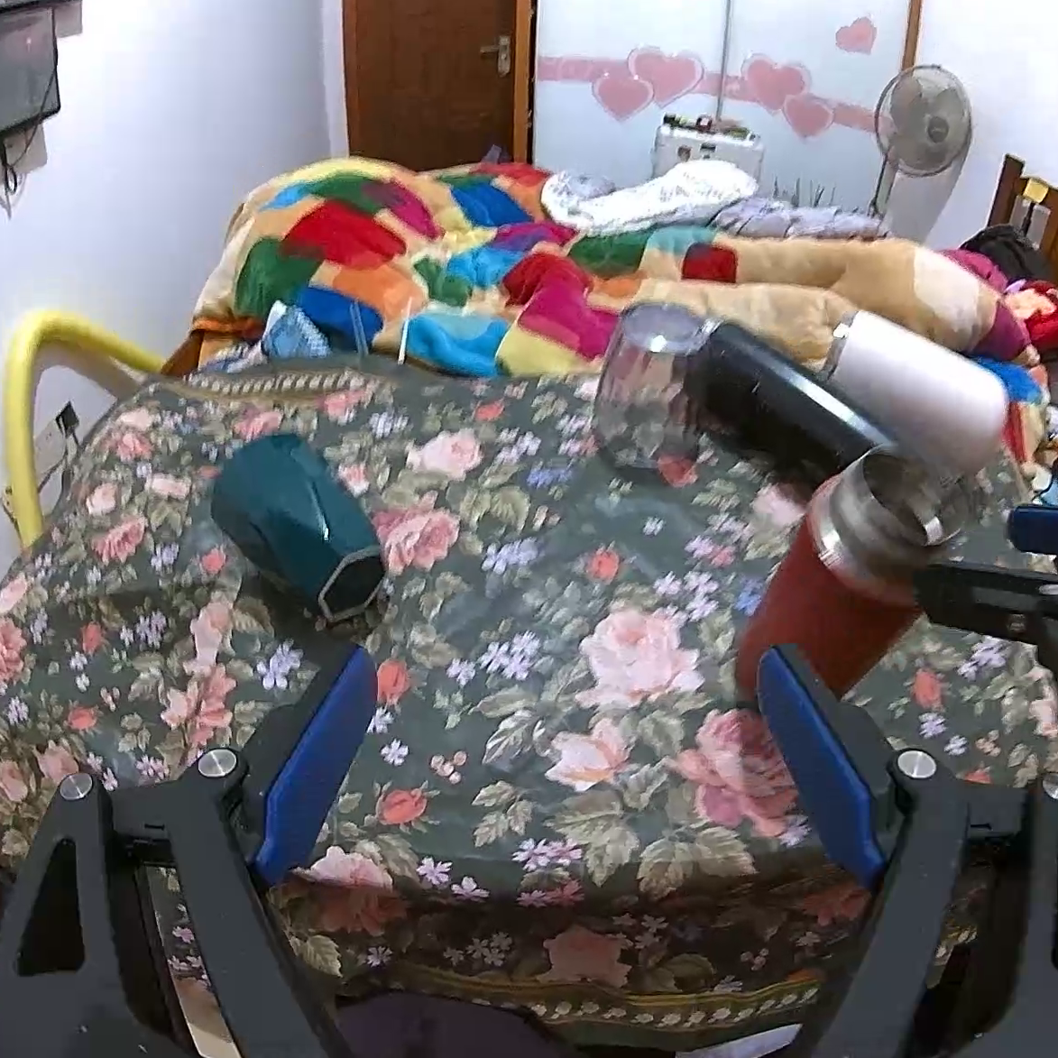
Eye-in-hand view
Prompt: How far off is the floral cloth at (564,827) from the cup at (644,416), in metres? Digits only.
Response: 0.232

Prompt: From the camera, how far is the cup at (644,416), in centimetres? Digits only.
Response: 33.1

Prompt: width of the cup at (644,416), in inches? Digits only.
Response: 2.2

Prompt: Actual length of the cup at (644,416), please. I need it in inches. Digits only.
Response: 4.1

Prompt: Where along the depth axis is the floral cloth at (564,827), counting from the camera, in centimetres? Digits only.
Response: 20.3

